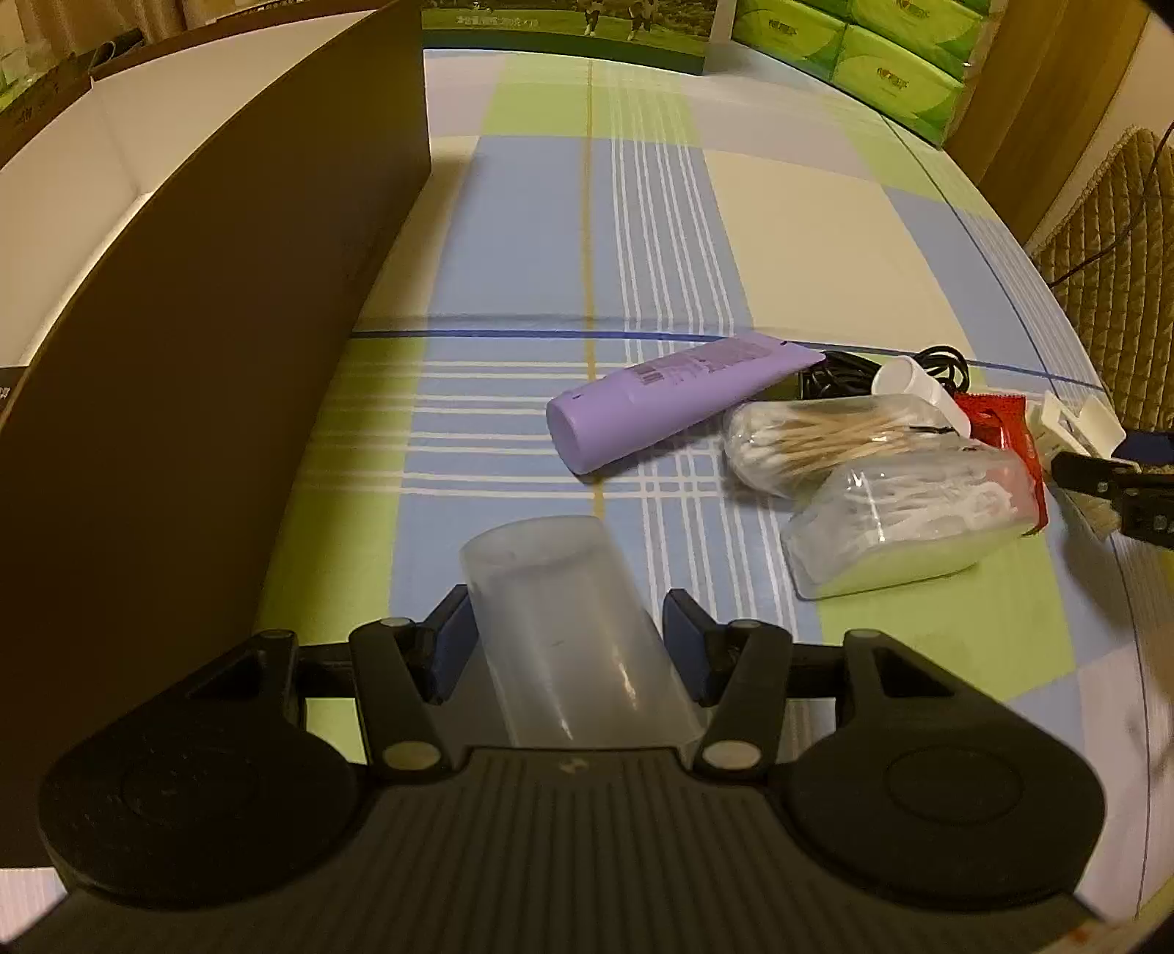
would the purple tube at (617,415) be more than 1 cm across
True or false?
true

Camera-to-translucent plastic cup at (580,667) range?
roughly 12.1 cm

distance camera the purple tube at (617,415)
roughly 18.0 cm

